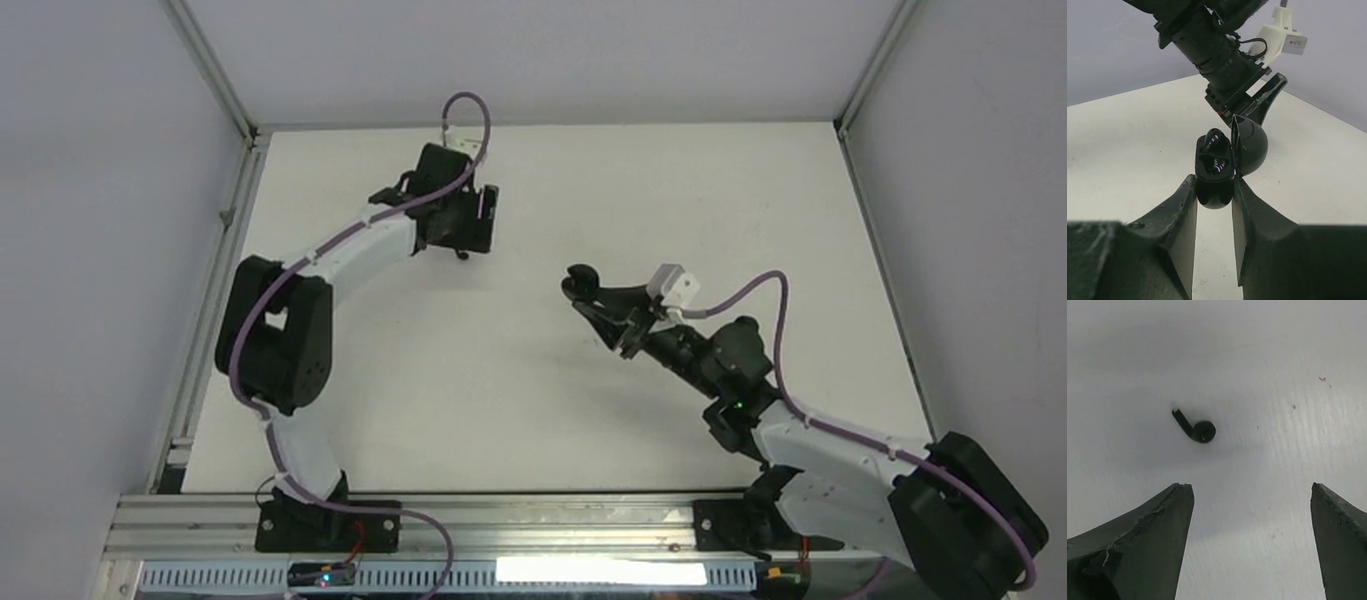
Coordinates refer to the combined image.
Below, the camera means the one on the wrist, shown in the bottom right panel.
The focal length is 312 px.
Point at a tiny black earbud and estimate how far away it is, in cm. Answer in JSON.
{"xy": [1199, 428], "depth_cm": 21.0}
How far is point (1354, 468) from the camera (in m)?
0.23
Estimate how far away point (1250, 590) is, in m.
0.24
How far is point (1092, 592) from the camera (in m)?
0.06
